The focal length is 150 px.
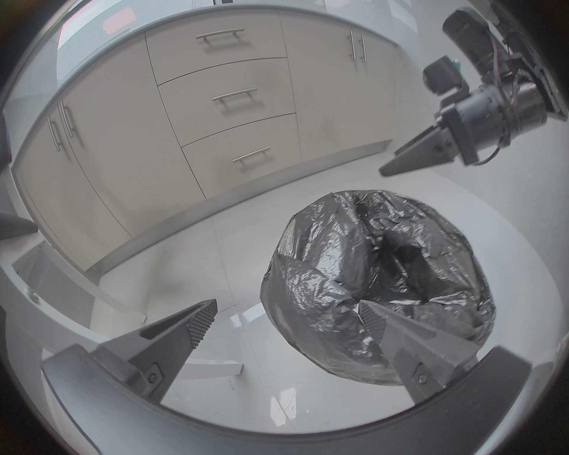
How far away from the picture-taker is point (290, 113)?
52.4 cm

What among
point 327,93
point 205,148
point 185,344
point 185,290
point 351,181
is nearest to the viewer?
point 185,344

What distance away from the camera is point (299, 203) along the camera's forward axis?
64.8 centimetres

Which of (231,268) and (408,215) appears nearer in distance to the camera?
(408,215)

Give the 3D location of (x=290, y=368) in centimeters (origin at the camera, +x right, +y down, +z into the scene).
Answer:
(1.3, 29.7, 25.0)

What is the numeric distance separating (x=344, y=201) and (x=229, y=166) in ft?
1.647

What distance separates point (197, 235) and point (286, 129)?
57.7 cm

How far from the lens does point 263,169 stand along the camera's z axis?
0.623 metres

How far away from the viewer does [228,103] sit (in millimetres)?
412

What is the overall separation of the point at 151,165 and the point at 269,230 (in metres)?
0.486

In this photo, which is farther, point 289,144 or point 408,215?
point 289,144

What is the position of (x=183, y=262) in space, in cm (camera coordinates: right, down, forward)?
(-38.0, 13.1, 50.9)

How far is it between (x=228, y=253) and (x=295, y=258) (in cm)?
42.2

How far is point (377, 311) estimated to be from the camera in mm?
73

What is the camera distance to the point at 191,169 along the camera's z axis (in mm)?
487

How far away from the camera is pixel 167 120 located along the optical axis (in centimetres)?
35.3

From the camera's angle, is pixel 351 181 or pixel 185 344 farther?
pixel 351 181

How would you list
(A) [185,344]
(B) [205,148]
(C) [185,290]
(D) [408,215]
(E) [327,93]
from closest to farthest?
(A) [185,344] < (D) [408,215] < (C) [185,290] < (B) [205,148] < (E) [327,93]

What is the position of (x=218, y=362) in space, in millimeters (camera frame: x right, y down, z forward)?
(-153, 316, 270)

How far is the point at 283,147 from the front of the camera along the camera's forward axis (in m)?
0.604

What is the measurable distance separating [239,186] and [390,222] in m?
0.634

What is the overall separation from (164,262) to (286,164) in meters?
0.668

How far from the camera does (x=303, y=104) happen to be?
520 millimetres
